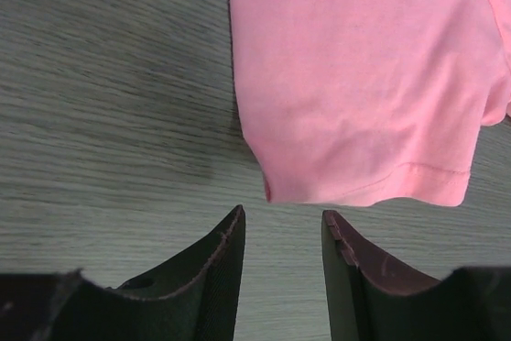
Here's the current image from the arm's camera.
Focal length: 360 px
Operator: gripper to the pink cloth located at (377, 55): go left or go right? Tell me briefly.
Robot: Right!
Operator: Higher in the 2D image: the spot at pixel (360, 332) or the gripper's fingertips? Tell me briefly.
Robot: In the 2D image, the gripper's fingertips appear higher than the spot at pixel (360, 332).
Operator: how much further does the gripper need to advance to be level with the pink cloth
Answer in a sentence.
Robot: The pink cloth is 0.068 meters ahead.
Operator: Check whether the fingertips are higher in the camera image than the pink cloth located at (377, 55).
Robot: No.
